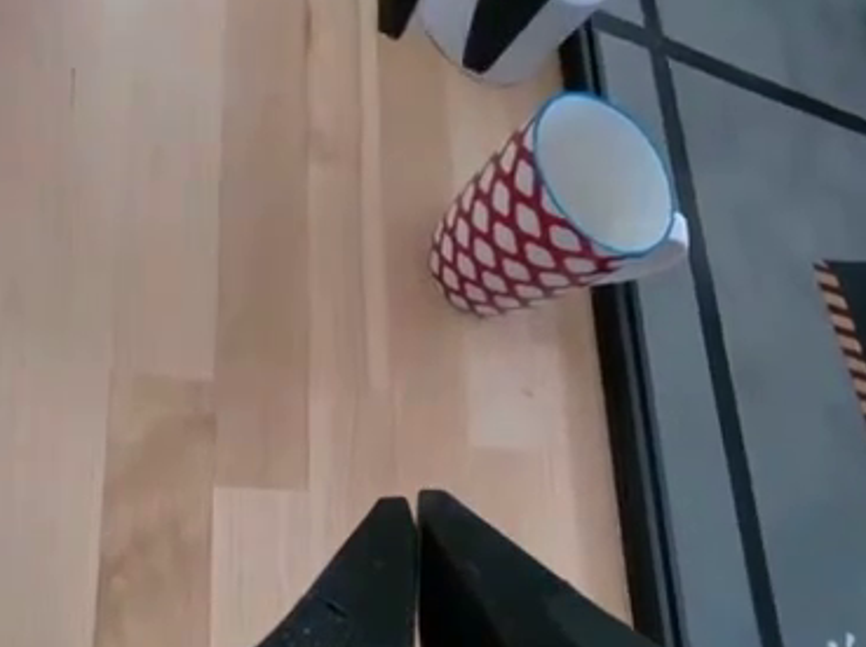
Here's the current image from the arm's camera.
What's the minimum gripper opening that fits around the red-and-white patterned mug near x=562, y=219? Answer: 7.7 centimetres
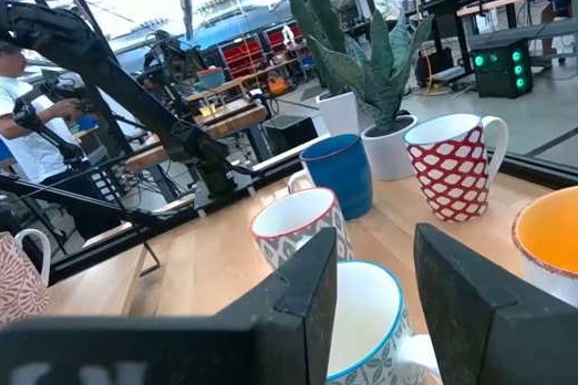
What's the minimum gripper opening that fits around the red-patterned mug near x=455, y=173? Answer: 10.7 centimetres
